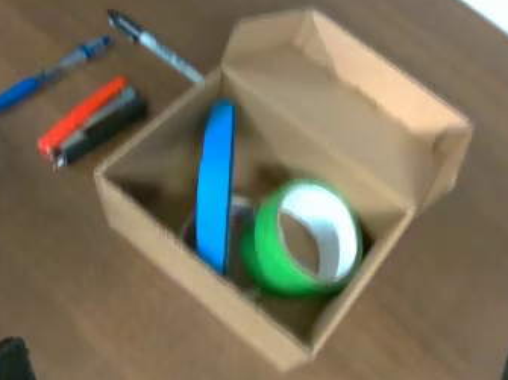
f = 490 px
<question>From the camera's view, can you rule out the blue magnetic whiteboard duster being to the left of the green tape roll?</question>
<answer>no</answer>
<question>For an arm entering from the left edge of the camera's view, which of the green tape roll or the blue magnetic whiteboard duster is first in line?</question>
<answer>the blue magnetic whiteboard duster</answer>
